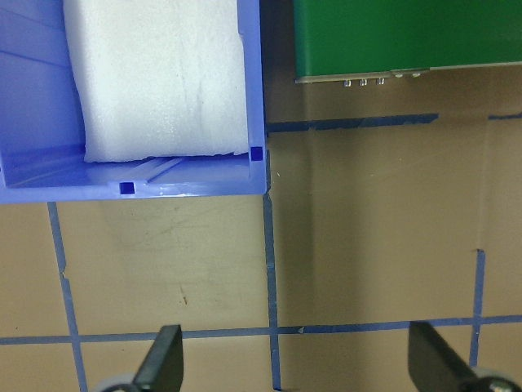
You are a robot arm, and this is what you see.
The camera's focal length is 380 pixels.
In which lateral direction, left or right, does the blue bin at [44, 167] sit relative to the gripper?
left
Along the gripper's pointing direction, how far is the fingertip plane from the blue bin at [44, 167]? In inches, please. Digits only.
6.6
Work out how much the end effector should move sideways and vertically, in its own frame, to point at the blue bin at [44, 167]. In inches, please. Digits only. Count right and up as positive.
[-7.8, 2.5]
